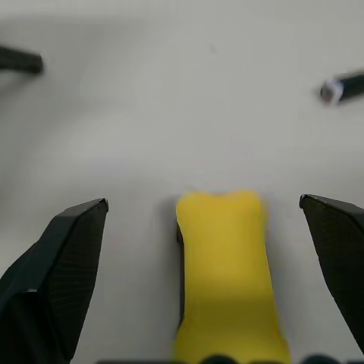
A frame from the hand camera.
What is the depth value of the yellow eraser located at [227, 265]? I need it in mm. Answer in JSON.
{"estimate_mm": 113}
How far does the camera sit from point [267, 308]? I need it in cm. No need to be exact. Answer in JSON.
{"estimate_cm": 11}
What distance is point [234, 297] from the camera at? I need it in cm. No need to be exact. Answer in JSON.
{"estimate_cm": 11}
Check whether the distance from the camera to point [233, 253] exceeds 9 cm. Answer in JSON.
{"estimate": true}
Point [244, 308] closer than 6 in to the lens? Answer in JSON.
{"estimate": true}
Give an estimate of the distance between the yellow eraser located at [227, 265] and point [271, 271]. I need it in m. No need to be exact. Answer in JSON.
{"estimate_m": 0.03}
